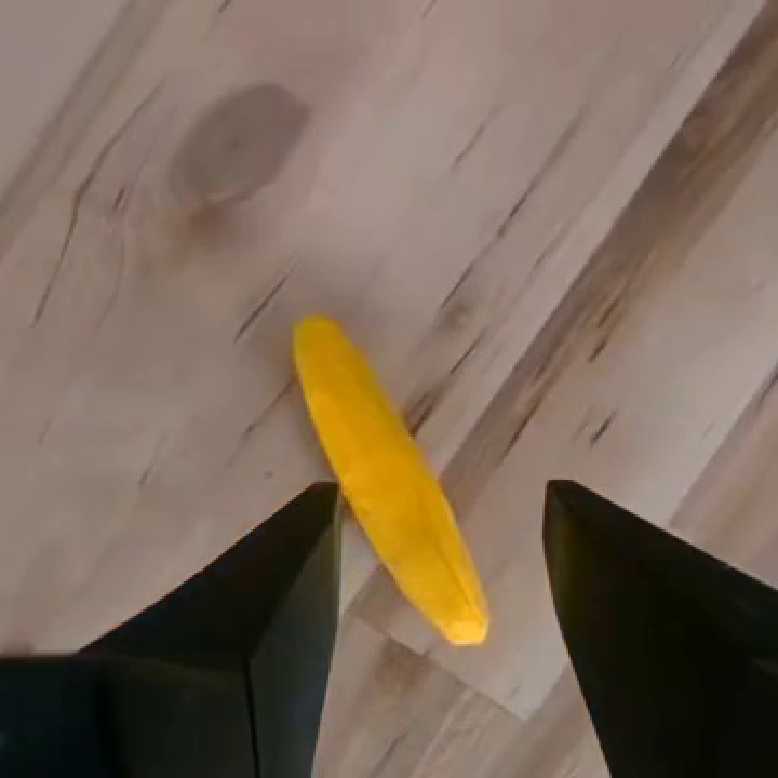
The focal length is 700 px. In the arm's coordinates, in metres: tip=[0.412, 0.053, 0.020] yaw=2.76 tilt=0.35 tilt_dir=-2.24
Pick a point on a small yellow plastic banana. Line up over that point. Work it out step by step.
Small yellow plastic banana: pixel (387, 483)
Spot straight below the gripper: (436, 491)
Error right in the picture ≈ -0.008 m
Error up in the picture ≈ 0.002 m
Picture right, in the arm's axes = (cos(yaw), sin(yaw)) = (cos(2.76), sin(2.76)) = (-0.928, 0.372)
Picture up, in the arm's axes = (-sin(yaw), cos(yaw)) = (-0.372, -0.928)
Move = error right · picture right + error up · picture up = -0.008 · (-0.928, 0.372) + 0.002 · (-0.372, -0.928) = (0.007, -0.005) m
New position = tip + move = (0.412, 0.053) + (0.007, -0.005) = (0.419, 0.048) m
Distance to move = √(0.007² + (-0.005)²) = 0.009 m
Lined up to begin with (within 0.02 m)? 0.009 < 0.02, so yes
